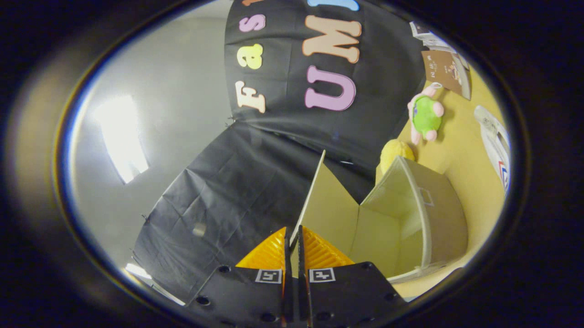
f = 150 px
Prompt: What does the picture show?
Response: A fisheye view from a gripper shows a pale open box, a green and pink toy, and colourful letters on black fabric.

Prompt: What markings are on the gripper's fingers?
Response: They have black-and-white square tag markings.

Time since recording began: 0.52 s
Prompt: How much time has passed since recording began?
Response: 0.52 seconds

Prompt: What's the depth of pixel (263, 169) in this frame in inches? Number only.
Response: 38.7

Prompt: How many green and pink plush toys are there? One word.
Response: One

